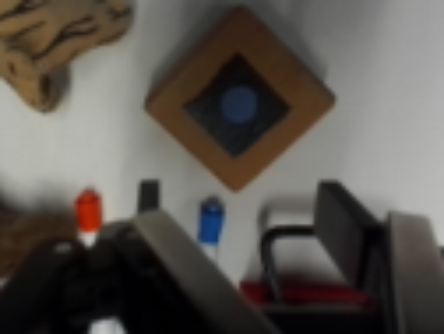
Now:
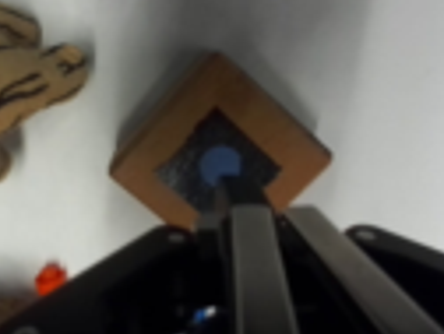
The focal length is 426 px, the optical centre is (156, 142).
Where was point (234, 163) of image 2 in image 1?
[251, 102]
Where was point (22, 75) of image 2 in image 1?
[80, 17]
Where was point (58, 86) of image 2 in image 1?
[107, 29]
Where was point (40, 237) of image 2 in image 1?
[80, 166]
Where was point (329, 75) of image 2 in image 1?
[338, 33]
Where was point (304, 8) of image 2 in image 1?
out of view
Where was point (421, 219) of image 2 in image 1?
[412, 166]
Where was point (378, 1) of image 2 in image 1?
out of view
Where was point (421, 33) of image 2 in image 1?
out of view
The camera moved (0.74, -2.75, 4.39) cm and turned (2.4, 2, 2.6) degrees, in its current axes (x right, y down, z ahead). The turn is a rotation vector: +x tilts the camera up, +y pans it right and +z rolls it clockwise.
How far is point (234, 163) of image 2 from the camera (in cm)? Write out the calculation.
In image 1: (251, 102)
Lens distortion: small
Corrected for the turn = (251, 102) rotated by (-2.4, -2, -2.6) degrees = (234, 116)
Shift in y = 116 - 163 = -47 px
Pixels from centre = 116 - 142 = -26 px
Depth = (focal length * move down - pixels from centre * move ahead) / shift = (426 * (-2.75) - (-26) * 4.39) / (-47) = (-1171.5 - (-114.14)) / (-47) = -1057.36 / (-47) = 22.5 cm
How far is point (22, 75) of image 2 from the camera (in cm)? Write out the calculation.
In image 1: (80, 17)
Lens distortion: small
Corrected for the turn = (80, 17) rotated by (-2.4, -2, -2.6) degrees = (60, 39)
Shift in x = 60 - 22 = 38 px
Pixels from centre = 60 - 156 = -96 px
Depth = (focal length * move right - pixels from centre * move ahead) / shift = (426 * 0.74 - (-96) * 4.39) / 38 = (315.24 - (-421.44)) / 38 = 736.68 / 38 = 19.4 cm
